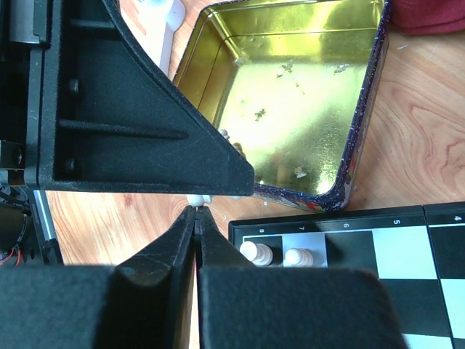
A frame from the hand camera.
In this image, the pawn located at (x=298, y=256) sits on the gripper's right.
Measured at the fingertips, my distance to the red garment located at (x=421, y=16) is 22.6 cm.
The along-axis distance from the fingertips to the pawn located at (x=298, y=256) works out to 1.1 cm.
